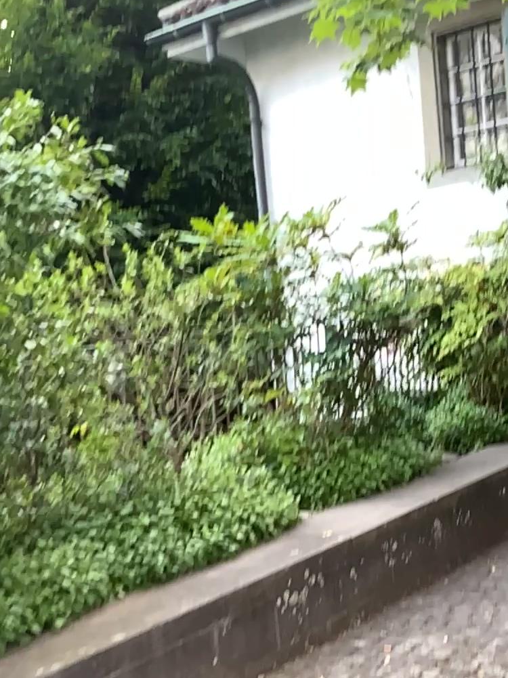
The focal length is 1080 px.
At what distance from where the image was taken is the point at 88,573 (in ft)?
13.5

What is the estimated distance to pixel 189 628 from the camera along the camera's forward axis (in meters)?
4.01

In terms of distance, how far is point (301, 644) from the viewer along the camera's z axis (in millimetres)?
4619

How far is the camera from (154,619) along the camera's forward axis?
391 cm

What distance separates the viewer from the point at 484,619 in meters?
4.76

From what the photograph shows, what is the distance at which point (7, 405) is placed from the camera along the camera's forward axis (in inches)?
146

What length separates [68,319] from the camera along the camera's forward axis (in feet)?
13.7
